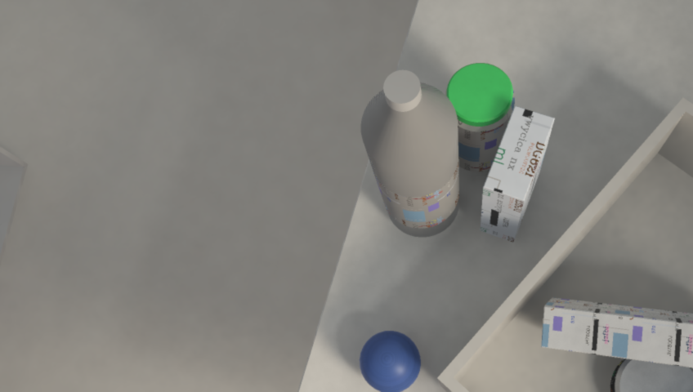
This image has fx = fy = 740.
depth at the jar @ (480, 113): 75.8 cm
depth to point (626, 310): 74.1 cm
viewer distance to the ball @ (390, 362): 77.5 cm
nearer to lens (point (71, 314) / point (443, 166)): point (443, 166)
camera range to the box @ (514, 172): 71.9 cm
point (411, 334) depth value: 84.7 cm
real distance the ball @ (390, 362) to the jar @ (480, 113): 27.4 cm
